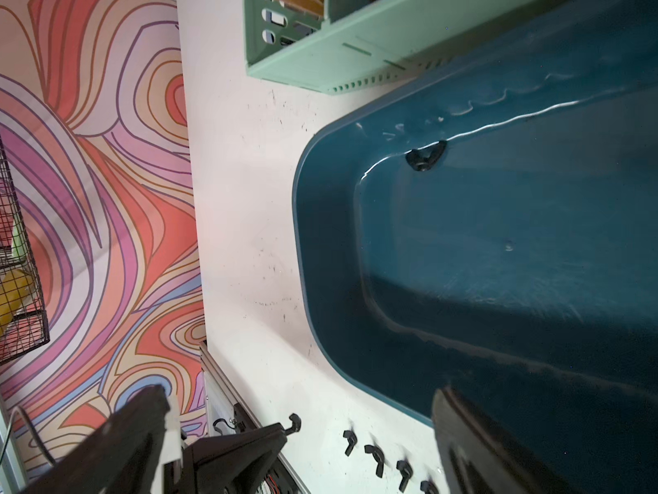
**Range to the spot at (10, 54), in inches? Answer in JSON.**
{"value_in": 14.9}

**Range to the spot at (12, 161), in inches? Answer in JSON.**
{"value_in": 15.7}

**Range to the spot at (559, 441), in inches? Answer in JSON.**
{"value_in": 6.3}

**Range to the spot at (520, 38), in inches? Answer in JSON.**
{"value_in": 4.6}

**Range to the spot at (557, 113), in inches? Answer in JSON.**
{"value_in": 5.9}

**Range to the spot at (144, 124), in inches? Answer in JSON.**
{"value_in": 20.3}

